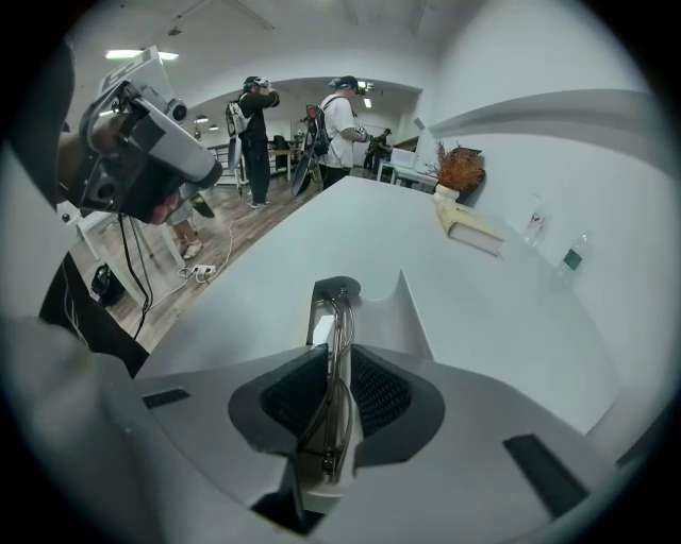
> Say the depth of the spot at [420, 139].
The camera is separated from the spot at [420, 139] by 84.9 inches.
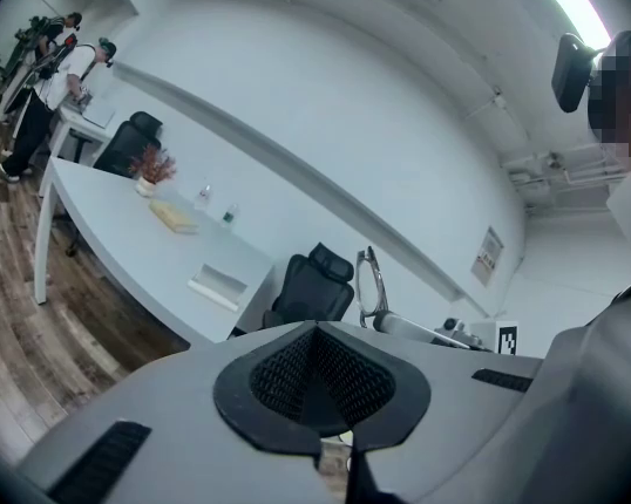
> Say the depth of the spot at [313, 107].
The camera is separated from the spot at [313, 107] by 41.7 inches.
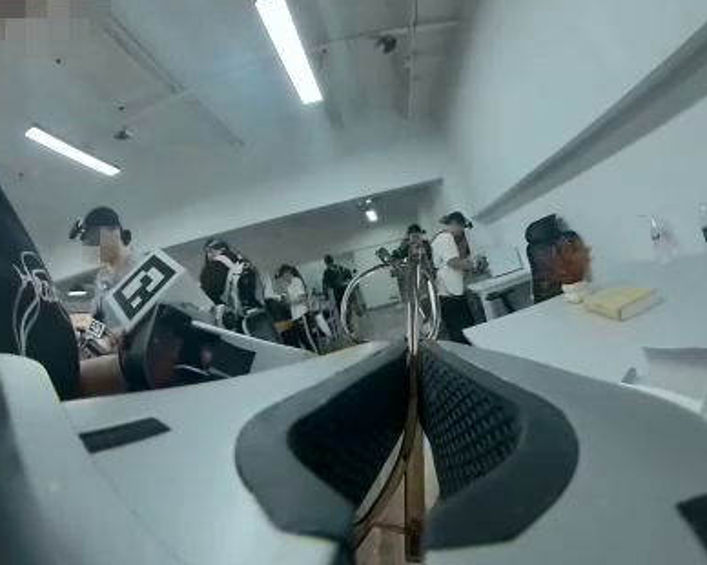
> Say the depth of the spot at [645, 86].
The camera is separated from the spot at [645, 86] by 19.0 inches.
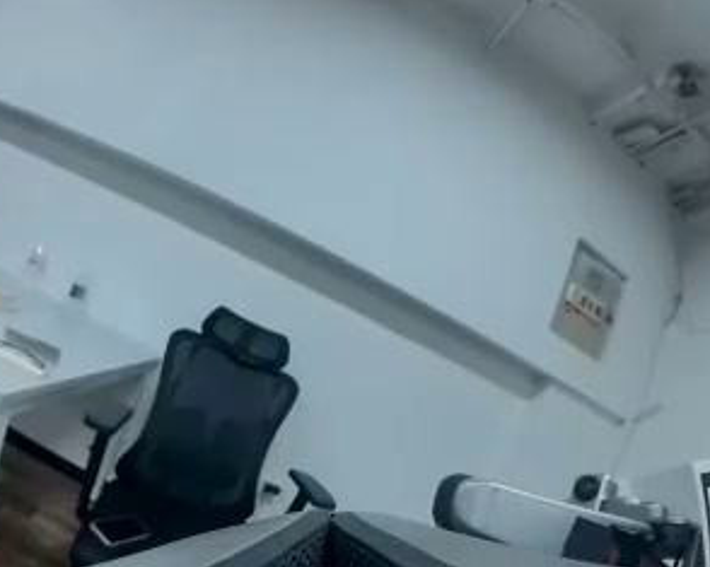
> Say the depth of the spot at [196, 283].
The camera is separated from the spot at [196, 283] by 59.3 inches.
